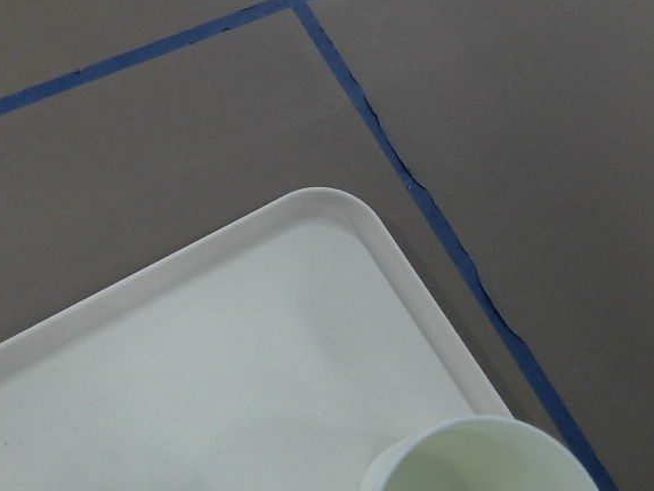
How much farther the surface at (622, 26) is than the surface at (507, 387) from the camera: 81 millimeters.
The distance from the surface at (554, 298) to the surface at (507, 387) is 54 millimeters.
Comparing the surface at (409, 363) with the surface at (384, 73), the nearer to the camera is the surface at (409, 363).
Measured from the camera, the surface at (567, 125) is 312 millimeters away.
